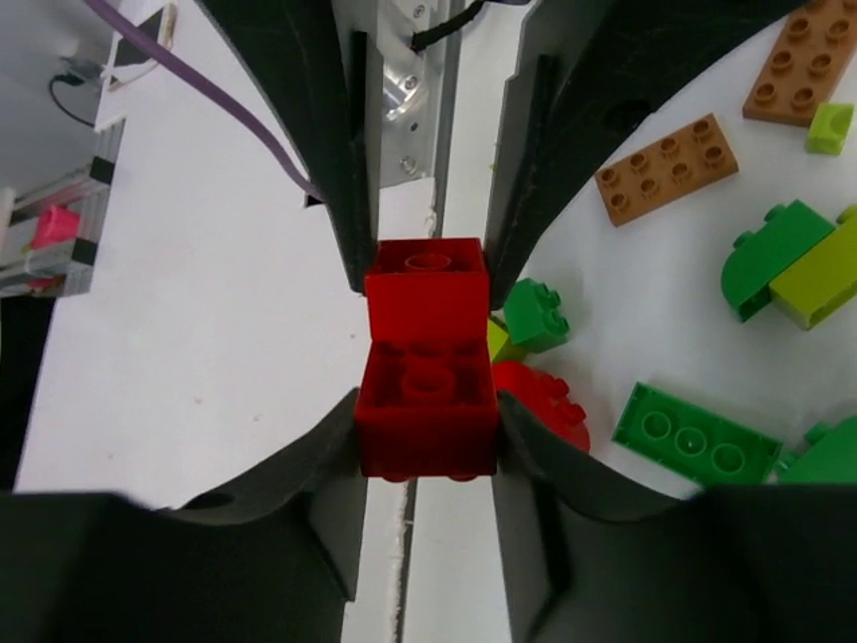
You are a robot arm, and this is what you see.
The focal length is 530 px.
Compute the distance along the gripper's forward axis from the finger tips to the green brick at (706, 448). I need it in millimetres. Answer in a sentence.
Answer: Projected onto the approach axis, the distance from the fingertips to the green brick at (706, 448) comes to 29 mm.
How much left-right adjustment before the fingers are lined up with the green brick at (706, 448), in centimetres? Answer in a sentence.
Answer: The side-to-side move that centers the gripper on the green brick at (706, 448) is 12.2 cm right.
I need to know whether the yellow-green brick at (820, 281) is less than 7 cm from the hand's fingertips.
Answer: nope
